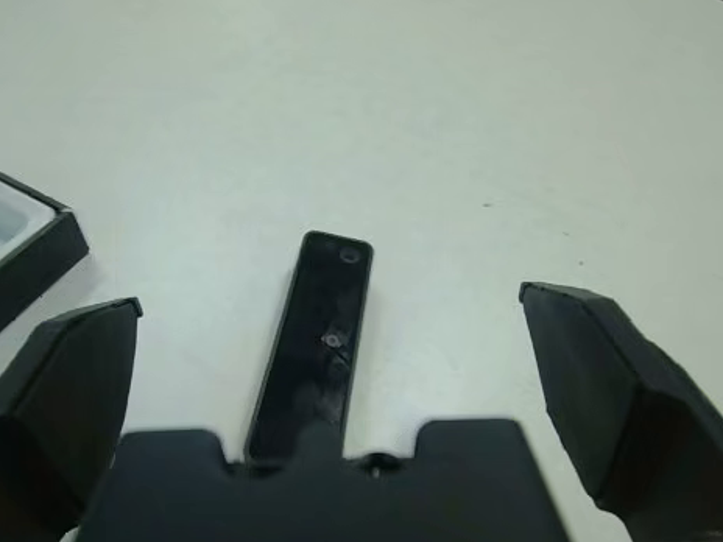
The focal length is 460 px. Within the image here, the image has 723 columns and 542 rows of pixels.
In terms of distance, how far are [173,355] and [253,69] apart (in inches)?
6.99

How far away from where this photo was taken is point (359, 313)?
0.510 ft

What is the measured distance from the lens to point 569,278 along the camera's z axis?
207 mm

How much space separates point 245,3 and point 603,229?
251mm

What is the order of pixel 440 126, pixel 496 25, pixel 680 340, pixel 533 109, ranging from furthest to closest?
pixel 496 25, pixel 533 109, pixel 440 126, pixel 680 340

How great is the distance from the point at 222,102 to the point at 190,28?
0.232 ft

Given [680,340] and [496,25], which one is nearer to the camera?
[680,340]

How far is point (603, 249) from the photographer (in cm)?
22.3

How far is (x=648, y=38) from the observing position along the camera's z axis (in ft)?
1.286

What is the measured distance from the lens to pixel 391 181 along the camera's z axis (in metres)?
0.224

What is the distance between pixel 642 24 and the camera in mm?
409

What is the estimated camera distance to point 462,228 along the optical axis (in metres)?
0.213

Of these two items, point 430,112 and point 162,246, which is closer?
point 162,246

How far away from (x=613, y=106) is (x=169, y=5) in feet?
0.912

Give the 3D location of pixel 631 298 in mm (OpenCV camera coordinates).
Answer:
(116, 12, 207)

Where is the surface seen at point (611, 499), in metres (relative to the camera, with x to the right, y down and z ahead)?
(0.044, 0.040, 0.081)

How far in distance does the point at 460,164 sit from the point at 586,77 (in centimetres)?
14.9

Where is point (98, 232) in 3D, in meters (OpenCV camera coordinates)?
(-0.101, -0.015, 0.174)

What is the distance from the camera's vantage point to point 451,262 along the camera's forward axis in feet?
0.654

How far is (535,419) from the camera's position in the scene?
0.160 m

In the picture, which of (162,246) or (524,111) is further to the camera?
(524,111)

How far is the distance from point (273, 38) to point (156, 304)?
19.5cm

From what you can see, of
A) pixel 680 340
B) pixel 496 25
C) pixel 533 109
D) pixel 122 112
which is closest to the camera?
pixel 680 340
